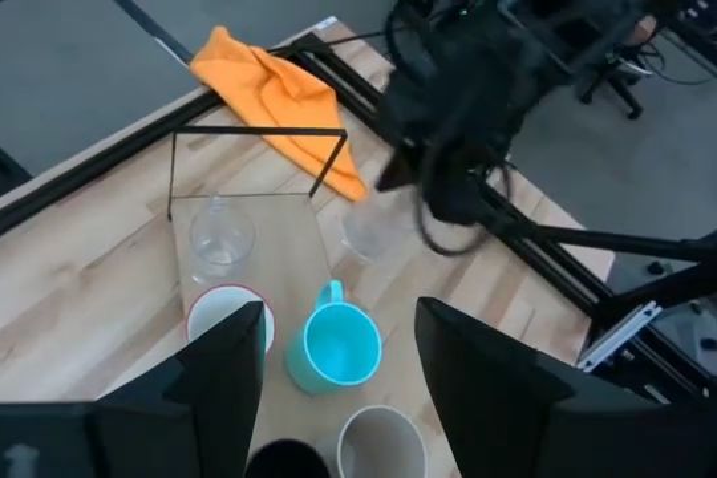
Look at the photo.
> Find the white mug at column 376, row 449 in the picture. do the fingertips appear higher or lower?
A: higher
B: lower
A: higher
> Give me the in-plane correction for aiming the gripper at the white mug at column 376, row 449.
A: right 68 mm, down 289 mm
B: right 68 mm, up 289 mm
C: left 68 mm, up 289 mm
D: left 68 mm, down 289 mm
A: right 68 mm, down 289 mm
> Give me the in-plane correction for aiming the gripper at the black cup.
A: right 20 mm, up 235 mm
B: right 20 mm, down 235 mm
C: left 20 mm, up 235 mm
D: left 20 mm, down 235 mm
D: left 20 mm, down 235 mm
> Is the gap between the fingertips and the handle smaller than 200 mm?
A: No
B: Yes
A: No
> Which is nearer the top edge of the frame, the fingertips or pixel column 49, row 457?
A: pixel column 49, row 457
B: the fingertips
B: the fingertips
